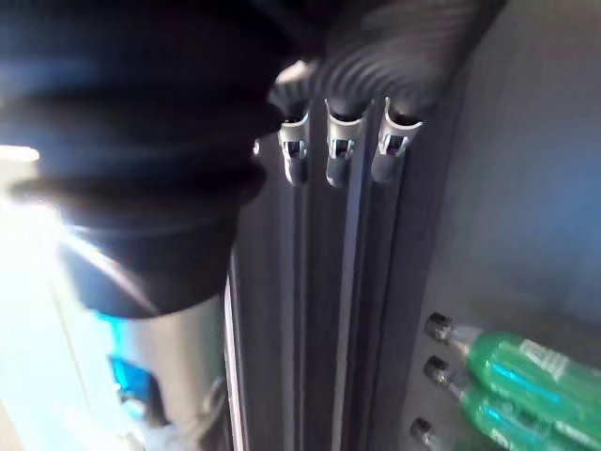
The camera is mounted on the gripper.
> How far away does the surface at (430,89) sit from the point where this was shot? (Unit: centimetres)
About 7.9 cm.
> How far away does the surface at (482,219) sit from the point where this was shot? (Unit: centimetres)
About 39.6 cm.
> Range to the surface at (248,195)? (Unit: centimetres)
About 6.5 cm.
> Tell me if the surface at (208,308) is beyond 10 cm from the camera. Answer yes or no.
No.
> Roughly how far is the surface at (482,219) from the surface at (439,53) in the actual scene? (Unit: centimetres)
About 39.9 cm.
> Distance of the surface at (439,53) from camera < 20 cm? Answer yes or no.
Yes.
